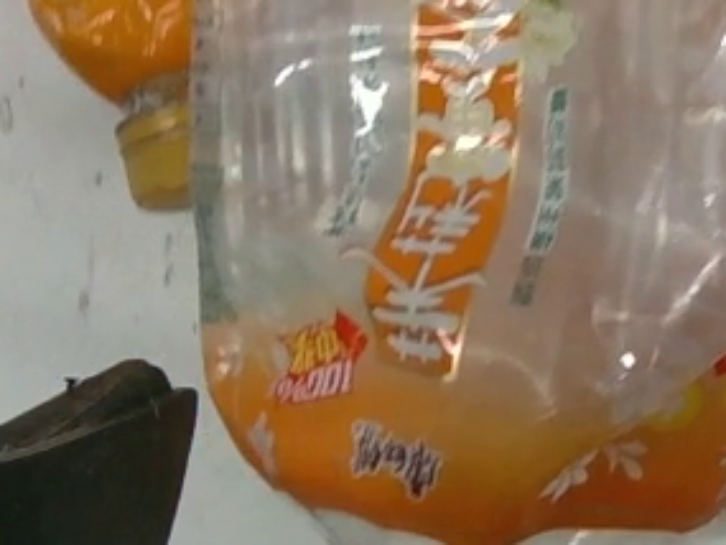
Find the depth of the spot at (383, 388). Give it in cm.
That's 18.5 centimetres.
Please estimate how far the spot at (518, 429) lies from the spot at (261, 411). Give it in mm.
Best guess: 58 millimetres.
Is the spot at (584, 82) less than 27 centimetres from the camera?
yes
